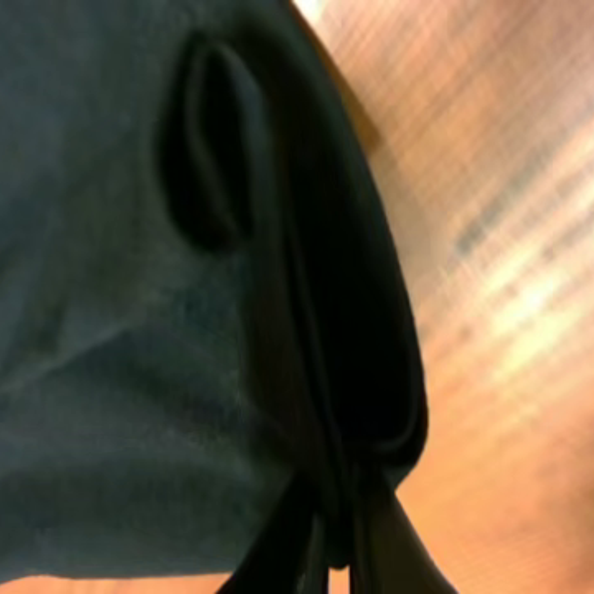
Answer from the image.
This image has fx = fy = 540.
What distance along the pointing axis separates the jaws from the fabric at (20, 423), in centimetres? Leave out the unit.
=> 9.7
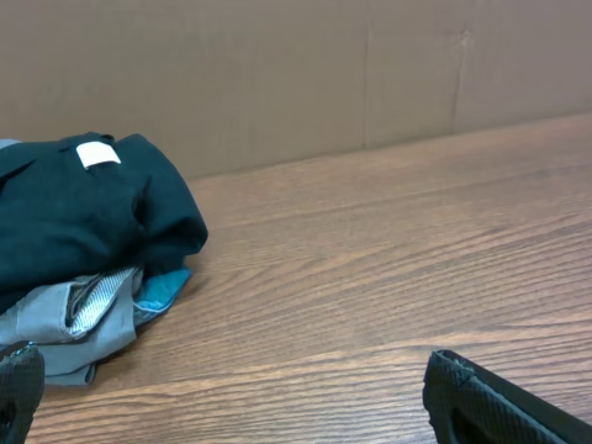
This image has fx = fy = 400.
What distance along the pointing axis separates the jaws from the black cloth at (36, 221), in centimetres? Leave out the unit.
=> 19.5
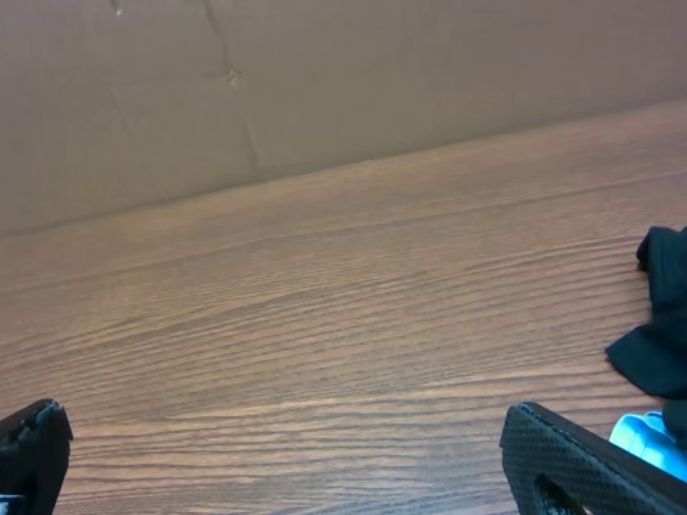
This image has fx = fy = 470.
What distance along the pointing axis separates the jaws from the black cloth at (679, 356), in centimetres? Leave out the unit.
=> 14.0
